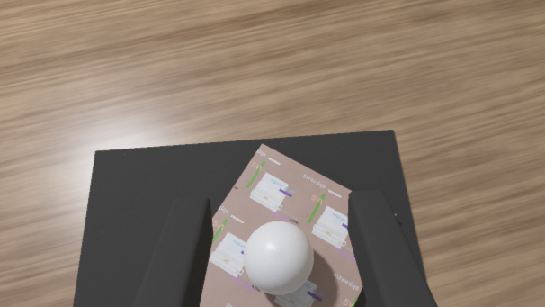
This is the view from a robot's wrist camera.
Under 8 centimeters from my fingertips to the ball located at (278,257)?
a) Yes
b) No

b)

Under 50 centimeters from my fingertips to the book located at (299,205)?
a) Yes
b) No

a)

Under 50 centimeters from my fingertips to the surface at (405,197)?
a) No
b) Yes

b)

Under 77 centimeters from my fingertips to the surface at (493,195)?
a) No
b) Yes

b)

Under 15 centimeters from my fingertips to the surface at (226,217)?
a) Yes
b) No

b)

